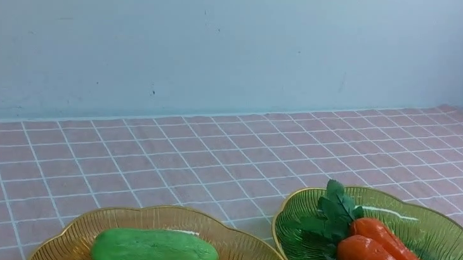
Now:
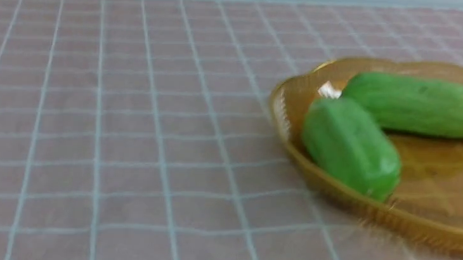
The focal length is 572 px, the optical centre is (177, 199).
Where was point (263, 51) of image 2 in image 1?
[27, 187]
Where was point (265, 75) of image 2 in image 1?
[28, 219]
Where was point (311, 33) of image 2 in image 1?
[73, 159]
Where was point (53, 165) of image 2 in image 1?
out of view
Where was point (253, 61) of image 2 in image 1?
[16, 203]
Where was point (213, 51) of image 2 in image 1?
out of view
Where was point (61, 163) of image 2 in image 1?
out of view
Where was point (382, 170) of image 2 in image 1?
out of view
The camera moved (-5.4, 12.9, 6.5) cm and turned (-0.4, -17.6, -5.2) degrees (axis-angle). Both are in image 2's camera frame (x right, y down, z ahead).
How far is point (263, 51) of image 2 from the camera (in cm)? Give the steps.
In image 1: (27, 187)
Lens distortion: small
Corrected for the turn = (27, 187) rotated by (0.4, 17.6, 5.2) degrees = (208, 178)
Shift in y = 178 - 51 = 127 px
Pixels from centre = 178 - 199 = -21 px
Depth = (focal length * move down - pixels from centre * move ahead) / shift = (572 * 12.9 - (-21) * 6.5) / 127 = (7378.8 - (-136.5)) / 127 = 7515.3 / 127 = 59.2 cm
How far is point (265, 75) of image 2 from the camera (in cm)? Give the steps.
In image 1: (28, 219)
Lens distortion: small
Corrected for the turn = (28, 219) rotated by (0.4, 17.6, 5.2) degrees = (206, 209)
Shift in y = 209 - 75 = 134 px
Pixels from centre = 209 - 199 = 10 px
Depth = (focal length * move down - pixels from centre * move ahead) / shift = (572 * 12.9 - 10 * 6.5) / 134 = (7378.8 - 65) / 134 = 7313.8 / 134 = 54.6 cm
